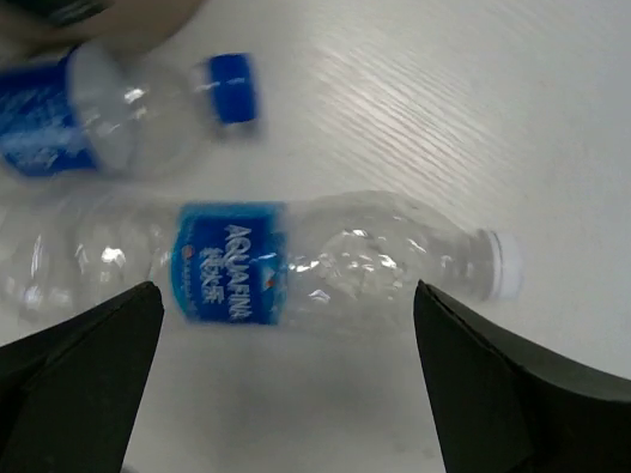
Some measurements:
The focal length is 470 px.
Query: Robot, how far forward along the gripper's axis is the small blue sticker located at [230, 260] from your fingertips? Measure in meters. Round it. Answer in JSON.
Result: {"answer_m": 0.03}
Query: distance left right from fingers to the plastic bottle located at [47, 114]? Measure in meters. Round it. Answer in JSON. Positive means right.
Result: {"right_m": -0.10}
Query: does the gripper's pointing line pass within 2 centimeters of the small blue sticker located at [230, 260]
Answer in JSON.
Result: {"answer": false}
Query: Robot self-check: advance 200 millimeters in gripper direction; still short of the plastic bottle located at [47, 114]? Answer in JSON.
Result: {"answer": false}
